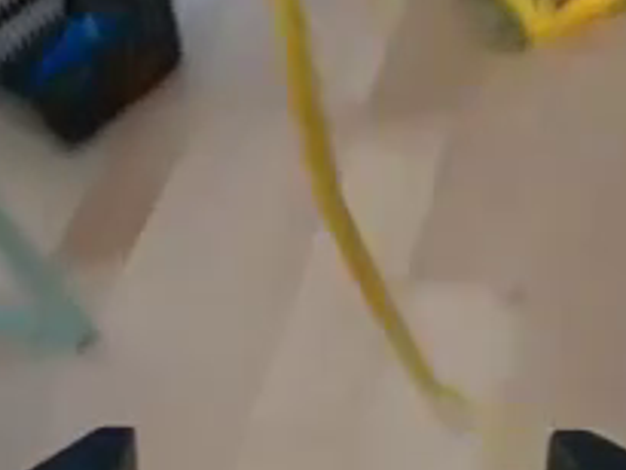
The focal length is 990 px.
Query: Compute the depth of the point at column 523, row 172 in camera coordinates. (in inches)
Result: Its depth is about 16.9 inches.
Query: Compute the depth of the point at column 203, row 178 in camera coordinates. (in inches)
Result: 19.4 inches, roughly.
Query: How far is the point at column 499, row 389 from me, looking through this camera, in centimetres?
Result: Approximately 35.7 centimetres.
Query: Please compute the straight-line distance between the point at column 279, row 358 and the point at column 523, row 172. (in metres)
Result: roughly 0.131 metres
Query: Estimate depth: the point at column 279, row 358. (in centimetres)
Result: The point at column 279, row 358 sits about 39.7 centimetres away.
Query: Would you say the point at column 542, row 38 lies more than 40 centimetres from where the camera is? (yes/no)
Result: yes
